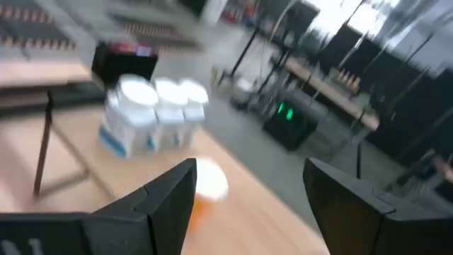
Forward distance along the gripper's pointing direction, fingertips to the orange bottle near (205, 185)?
90 mm ahead.
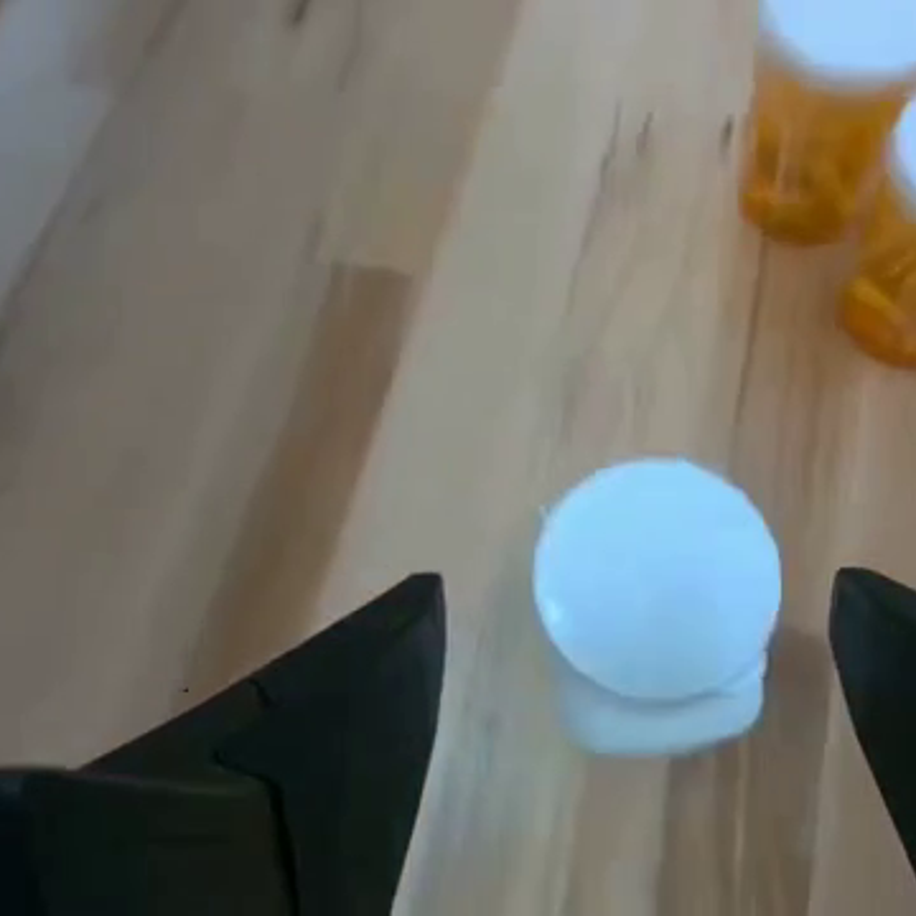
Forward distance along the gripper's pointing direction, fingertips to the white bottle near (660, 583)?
17 mm ahead.
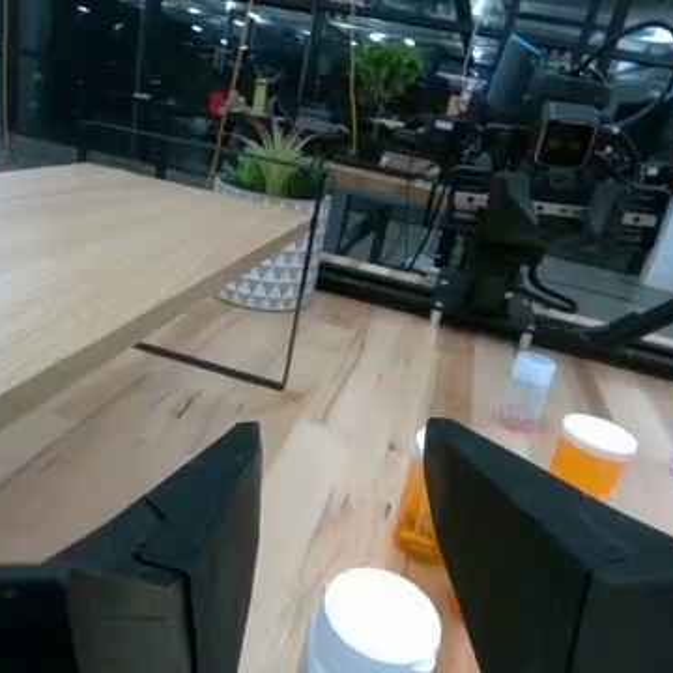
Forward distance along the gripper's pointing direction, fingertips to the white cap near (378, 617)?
54 mm ahead.
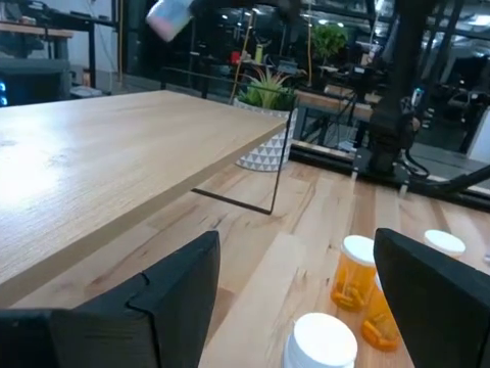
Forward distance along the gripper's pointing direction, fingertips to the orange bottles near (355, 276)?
179 mm ahead.
